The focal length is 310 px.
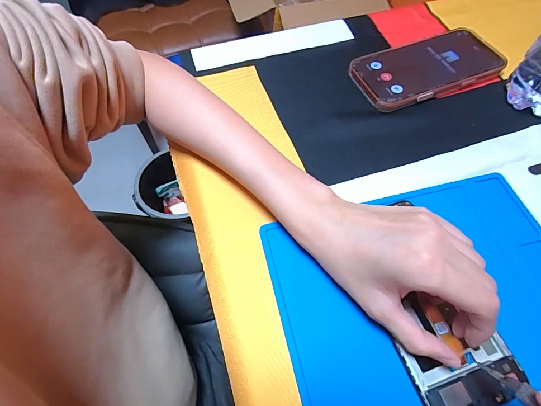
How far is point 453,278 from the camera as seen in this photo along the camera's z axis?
0.566ft

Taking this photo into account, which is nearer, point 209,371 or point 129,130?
point 209,371

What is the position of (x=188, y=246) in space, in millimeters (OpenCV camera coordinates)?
(-121, 64, 462)

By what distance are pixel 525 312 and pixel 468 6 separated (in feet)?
1.34

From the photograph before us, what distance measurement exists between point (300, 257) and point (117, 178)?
1.28 m

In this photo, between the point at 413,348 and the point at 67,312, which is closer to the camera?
the point at 413,348

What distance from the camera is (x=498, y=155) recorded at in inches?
11.88

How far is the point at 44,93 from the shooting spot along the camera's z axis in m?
0.21

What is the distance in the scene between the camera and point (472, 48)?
0.37m

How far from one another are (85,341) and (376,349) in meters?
0.26

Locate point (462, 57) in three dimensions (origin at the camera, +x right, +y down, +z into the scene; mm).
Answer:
(221, -167, 361)

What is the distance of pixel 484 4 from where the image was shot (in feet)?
1.44

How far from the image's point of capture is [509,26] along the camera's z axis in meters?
0.44

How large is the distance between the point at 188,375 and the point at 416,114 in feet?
1.27

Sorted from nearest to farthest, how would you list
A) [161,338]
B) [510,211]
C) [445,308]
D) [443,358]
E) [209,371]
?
[443,358] < [445,308] < [510,211] < [161,338] < [209,371]

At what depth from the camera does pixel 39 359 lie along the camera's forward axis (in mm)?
252

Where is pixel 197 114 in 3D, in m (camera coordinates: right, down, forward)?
(-0.063, -0.075, 0.267)

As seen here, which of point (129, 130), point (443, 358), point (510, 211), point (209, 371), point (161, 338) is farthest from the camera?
point (129, 130)

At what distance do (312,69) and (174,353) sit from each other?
0.37 m

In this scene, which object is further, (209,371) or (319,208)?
(209,371)

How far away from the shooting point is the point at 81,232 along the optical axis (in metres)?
0.26

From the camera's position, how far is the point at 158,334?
35.3 centimetres
